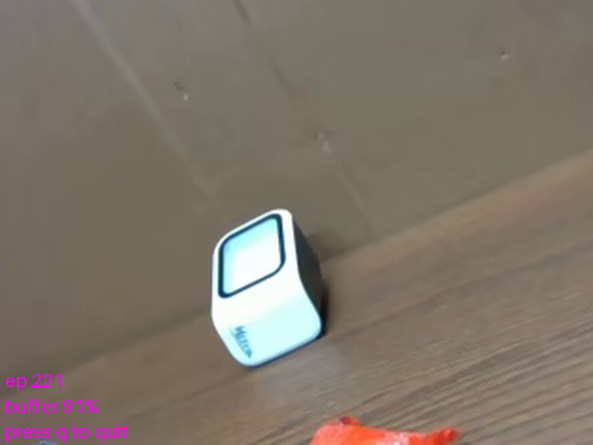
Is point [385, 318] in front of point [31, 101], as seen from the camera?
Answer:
yes
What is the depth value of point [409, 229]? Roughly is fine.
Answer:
25 inches
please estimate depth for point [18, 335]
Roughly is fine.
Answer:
34 inches
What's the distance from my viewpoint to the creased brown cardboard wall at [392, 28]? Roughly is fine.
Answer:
22 inches
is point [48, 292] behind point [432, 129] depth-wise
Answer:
yes
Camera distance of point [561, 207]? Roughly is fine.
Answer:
20 inches
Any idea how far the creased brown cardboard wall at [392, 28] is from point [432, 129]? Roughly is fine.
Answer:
4 inches
